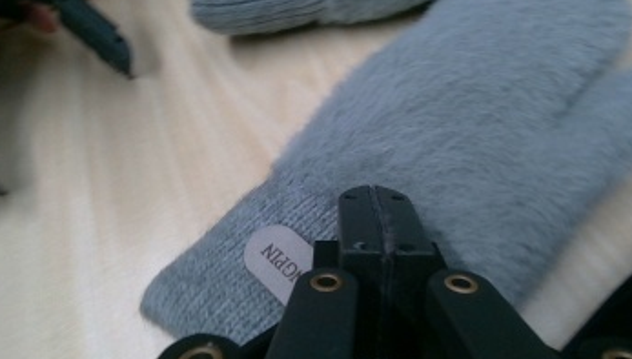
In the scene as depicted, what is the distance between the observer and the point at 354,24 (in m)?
0.21

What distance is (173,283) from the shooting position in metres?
0.12

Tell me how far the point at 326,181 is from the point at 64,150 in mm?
142

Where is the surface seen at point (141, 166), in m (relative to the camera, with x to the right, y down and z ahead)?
(-0.078, -0.006, 0.181)

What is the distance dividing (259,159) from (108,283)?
0.247ft

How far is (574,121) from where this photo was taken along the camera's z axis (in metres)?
0.13

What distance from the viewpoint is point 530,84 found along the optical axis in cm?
13.3

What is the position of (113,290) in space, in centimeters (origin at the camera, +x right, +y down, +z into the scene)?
(-7.6, 4.2, 15.0)

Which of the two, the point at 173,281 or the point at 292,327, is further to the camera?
the point at 173,281

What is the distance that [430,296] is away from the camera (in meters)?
0.07

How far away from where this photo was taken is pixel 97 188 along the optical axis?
179 millimetres

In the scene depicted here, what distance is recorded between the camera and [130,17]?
250 millimetres

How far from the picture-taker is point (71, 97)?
21.7cm

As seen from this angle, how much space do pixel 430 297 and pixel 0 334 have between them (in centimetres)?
16.2

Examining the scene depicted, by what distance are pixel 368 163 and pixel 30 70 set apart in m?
0.22

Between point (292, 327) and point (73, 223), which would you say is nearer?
point (292, 327)

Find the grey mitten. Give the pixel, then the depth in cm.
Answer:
(456, 144), 12.5 cm

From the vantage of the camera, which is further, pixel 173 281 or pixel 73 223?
pixel 73 223
